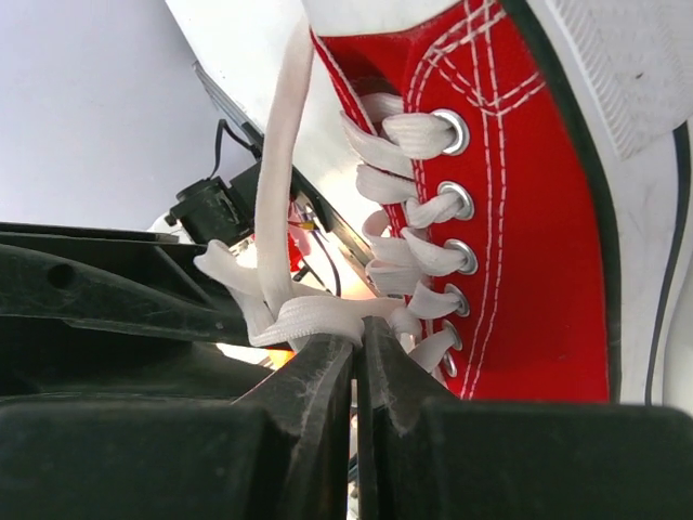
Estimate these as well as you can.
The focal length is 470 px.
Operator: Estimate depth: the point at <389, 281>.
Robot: 0.146m from the camera.
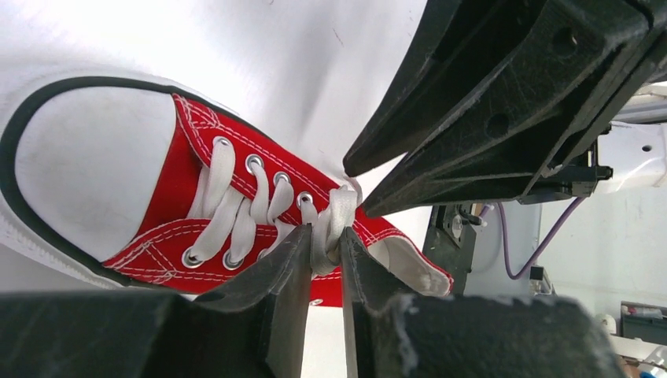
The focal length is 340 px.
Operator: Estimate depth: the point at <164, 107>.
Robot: 0.128m from the camera.
